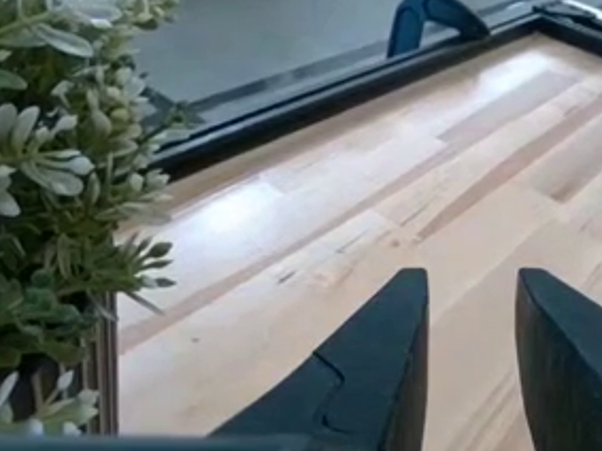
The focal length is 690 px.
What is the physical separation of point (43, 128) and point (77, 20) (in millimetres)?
22

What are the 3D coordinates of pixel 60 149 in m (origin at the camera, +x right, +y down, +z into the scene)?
(-0.044, -0.014, 0.138)

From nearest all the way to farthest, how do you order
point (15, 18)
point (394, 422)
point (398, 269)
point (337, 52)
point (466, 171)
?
1. point (394, 422)
2. point (15, 18)
3. point (398, 269)
4. point (466, 171)
5. point (337, 52)

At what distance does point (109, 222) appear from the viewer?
0.14 metres

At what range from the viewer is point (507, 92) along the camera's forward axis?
0.61 metres

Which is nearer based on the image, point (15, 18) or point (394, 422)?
point (394, 422)

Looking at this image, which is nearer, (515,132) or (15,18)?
(15,18)

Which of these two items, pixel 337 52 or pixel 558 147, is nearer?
pixel 558 147

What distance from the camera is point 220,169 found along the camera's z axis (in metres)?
0.46

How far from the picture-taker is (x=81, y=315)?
0.13 metres

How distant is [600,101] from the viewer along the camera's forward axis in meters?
0.62

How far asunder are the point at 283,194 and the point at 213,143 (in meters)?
0.06

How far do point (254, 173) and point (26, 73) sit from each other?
32.2 cm

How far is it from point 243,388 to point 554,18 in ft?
2.08

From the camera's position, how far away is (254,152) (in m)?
0.48

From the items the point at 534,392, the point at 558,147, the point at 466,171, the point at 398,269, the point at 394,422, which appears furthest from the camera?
the point at 558,147

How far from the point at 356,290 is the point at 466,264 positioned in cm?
7.2

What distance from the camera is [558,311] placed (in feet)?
0.28

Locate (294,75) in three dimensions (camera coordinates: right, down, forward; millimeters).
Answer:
(-18, -575, 2652)

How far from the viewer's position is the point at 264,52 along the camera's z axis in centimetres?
278.9

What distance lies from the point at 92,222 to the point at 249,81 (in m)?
2.48

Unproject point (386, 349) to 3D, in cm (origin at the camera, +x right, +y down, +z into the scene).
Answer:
(1.0, 1.4, 7.7)

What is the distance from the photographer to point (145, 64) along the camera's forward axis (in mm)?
2578
